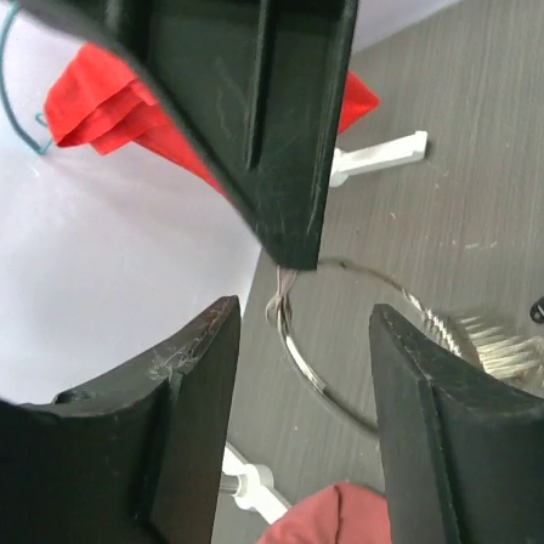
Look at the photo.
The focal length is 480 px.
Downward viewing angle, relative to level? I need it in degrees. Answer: 32 degrees
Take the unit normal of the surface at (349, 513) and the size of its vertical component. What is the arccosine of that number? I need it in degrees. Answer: 52 degrees
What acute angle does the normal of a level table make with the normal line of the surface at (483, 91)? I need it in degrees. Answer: 0 degrees
